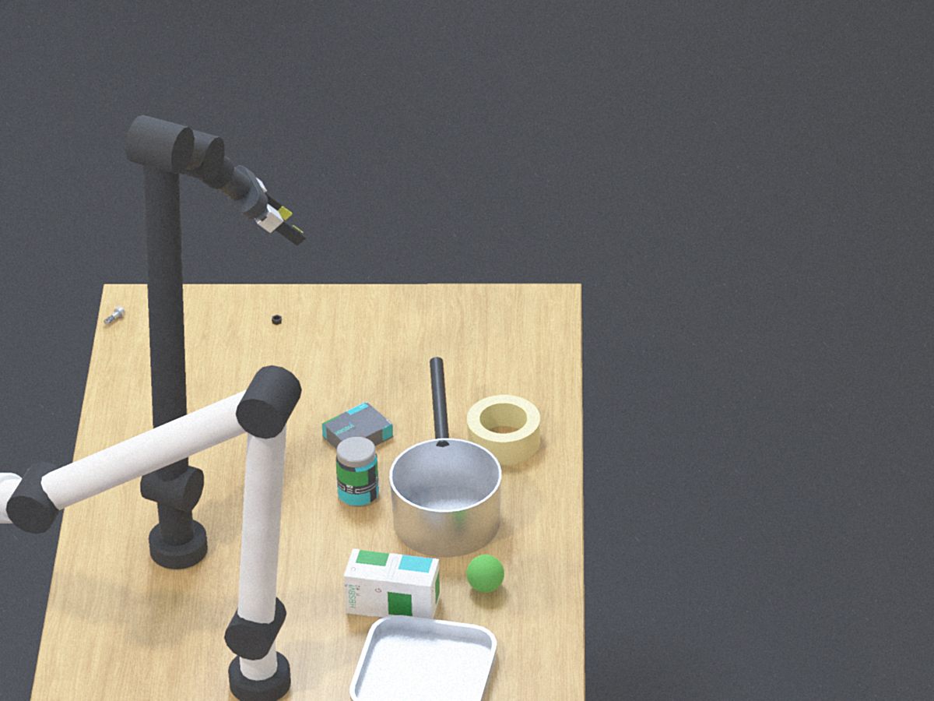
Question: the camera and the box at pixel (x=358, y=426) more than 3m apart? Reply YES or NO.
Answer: YES

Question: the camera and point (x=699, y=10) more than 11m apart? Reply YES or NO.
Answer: NO

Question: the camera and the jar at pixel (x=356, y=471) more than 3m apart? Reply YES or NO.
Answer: YES

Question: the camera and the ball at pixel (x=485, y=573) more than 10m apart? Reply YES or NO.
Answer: NO

